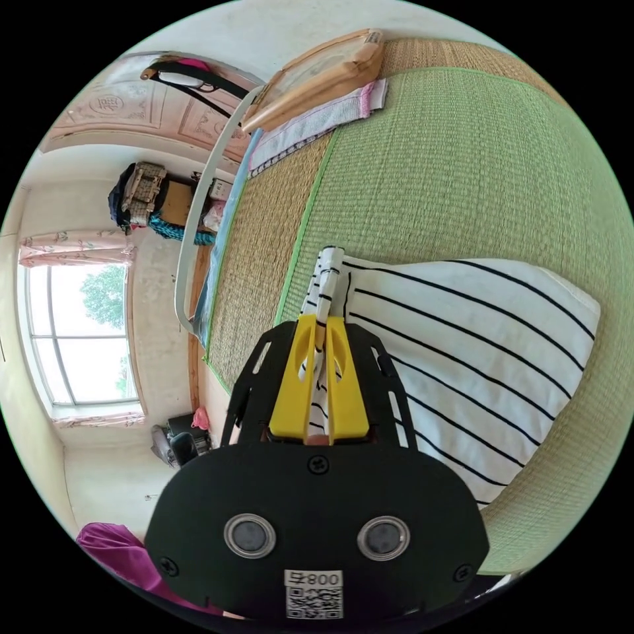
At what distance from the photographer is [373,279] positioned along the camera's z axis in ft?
0.65

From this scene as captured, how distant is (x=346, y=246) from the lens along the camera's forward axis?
0.26m

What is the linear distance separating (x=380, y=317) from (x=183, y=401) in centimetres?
389.3

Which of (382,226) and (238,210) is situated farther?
(238,210)

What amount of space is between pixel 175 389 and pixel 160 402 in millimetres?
401

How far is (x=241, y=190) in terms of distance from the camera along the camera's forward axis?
469 mm

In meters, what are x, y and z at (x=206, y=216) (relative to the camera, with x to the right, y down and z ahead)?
(-1.211, -1.115, 1.579)

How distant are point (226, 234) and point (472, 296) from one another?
0.63 metres

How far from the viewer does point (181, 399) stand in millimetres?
2662

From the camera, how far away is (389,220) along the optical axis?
8.56 inches

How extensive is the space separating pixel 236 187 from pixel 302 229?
423 mm

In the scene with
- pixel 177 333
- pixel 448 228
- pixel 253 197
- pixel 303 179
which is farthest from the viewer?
pixel 177 333

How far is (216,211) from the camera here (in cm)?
155.4

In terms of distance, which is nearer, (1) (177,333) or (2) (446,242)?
(2) (446,242)

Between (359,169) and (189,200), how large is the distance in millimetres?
2154

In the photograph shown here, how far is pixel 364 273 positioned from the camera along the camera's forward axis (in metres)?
0.20

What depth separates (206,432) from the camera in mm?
2660

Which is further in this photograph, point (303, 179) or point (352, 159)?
point (303, 179)

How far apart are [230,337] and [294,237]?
326mm

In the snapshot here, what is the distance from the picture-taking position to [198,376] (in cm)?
274.9

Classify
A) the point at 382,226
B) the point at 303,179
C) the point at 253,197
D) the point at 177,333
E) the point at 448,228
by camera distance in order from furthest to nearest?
the point at 177,333, the point at 253,197, the point at 303,179, the point at 382,226, the point at 448,228

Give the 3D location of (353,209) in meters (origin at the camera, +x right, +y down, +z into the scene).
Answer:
(0.050, -0.169, 0.249)

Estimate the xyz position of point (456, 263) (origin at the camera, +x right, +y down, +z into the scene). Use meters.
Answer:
(0.125, -0.054, 0.140)
